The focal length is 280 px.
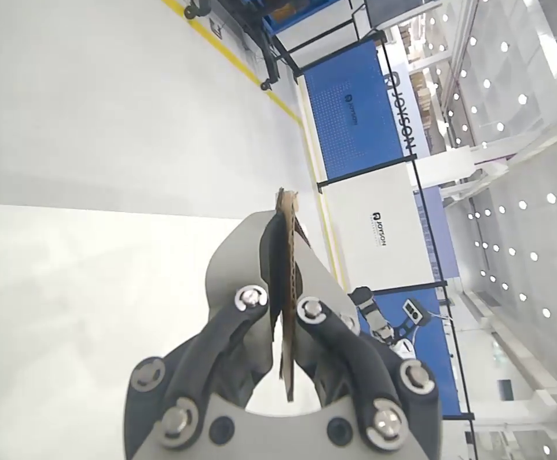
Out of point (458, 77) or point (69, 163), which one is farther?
point (458, 77)

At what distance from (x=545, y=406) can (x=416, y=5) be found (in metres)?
6.187

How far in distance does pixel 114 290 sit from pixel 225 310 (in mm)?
326

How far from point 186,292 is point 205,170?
1.232m

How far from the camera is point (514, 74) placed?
3.996 meters

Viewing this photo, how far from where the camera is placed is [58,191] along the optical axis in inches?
34.29

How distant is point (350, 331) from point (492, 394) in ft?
23.905

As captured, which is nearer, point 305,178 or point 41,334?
point 41,334

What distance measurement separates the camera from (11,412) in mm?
227

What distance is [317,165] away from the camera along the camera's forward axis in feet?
11.817

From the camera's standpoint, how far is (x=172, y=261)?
17.33 inches

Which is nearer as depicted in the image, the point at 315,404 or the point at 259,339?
the point at 259,339

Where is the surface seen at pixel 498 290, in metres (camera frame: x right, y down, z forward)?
(5.144, 1.408, 6.151)

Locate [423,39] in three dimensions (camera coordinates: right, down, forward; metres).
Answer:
(2.381, -3.138, 4.400)

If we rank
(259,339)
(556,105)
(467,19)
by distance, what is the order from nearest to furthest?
(259,339) → (556,105) → (467,19)

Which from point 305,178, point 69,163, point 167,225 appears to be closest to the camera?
point 167,225

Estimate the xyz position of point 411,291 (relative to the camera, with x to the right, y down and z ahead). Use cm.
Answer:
(150.4, 68.8, 305.6)

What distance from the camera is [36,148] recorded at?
32.97 inches

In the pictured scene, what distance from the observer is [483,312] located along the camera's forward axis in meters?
6.111

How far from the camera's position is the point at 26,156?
0.808 m

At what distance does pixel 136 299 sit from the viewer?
36.9 cm

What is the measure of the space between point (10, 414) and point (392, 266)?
3334 millimetres

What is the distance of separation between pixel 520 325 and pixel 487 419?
2360mm
